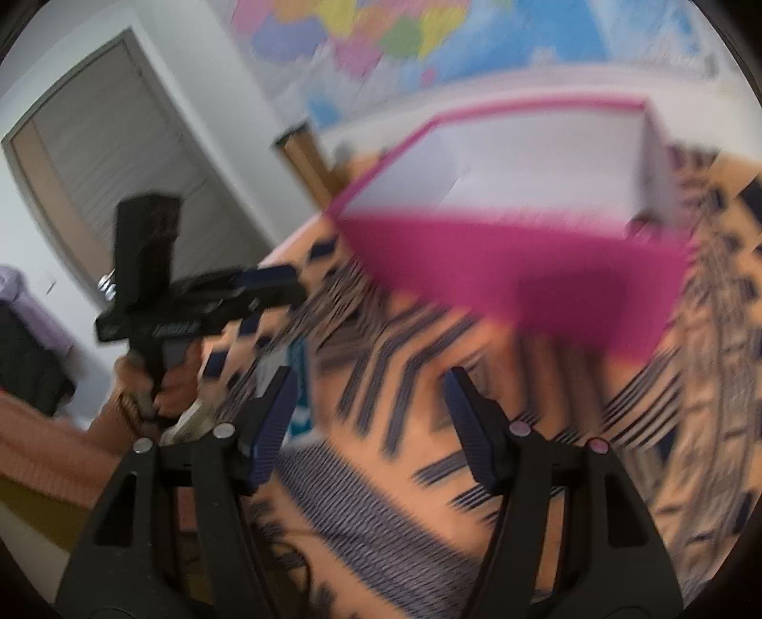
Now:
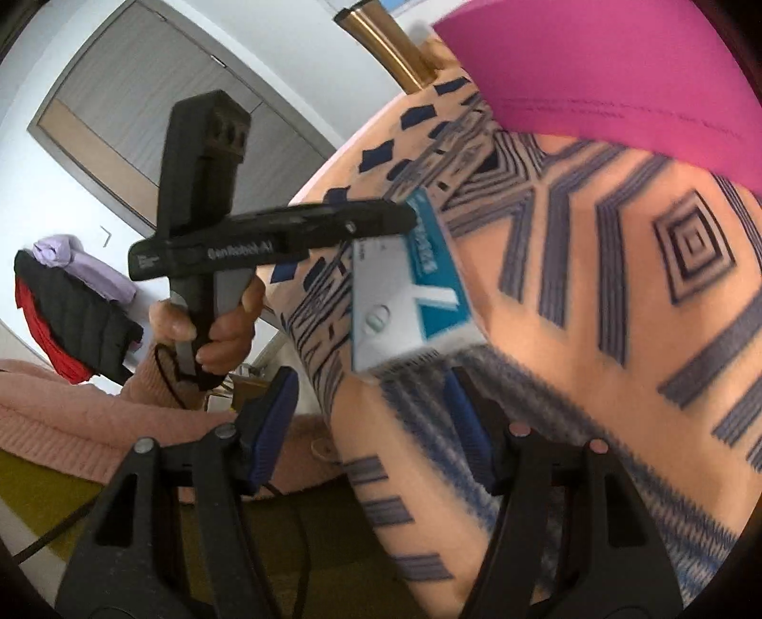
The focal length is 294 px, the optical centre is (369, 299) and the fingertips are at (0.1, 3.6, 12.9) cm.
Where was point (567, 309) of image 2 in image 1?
[369, 427]
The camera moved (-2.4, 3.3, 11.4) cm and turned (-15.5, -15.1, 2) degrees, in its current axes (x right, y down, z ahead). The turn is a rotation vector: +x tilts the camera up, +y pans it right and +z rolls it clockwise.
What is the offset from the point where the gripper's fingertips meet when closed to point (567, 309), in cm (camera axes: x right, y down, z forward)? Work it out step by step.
Same point in image 1: (369, 427)
Lens distortion: too large to triangulate
Depth ≈ 10.3 cm
Right of the camera ≈ 8.3 cm
Down from the camera ≈ 0.5 cm
Offset = (right, down, depth) - fingertips = (8.3, 0.5, 10.3) - (0.1, 3.6, 12.9) = (8.2, -3.1, -2.6) cm
If I closed now, would that point be between the fingertips? no
